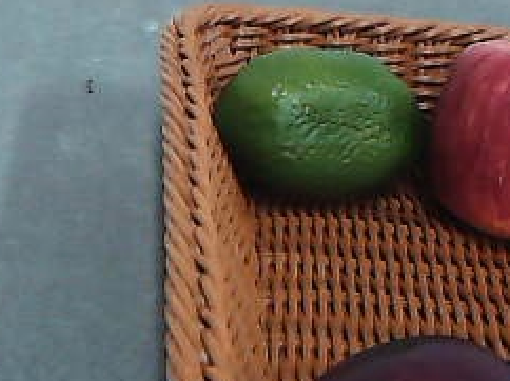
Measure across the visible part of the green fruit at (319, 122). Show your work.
Physical size ≈ 5.7 cm
Opposite edges: (319, 49), (319, 201)
Size in pixels = 201 - 49 = 152 px
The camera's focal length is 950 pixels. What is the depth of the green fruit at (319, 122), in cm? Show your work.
Depth = focal length * physical size / size in pixels = 950 * 5.7 / 152 = 35.6 cm
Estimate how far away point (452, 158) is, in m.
0.349
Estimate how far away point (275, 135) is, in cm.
34.3
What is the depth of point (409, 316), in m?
0.322
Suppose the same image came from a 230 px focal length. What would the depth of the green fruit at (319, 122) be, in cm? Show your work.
Depth = focal length * physical size / size in pixels = 230 * 5.7 / 152 = 8.6 cm
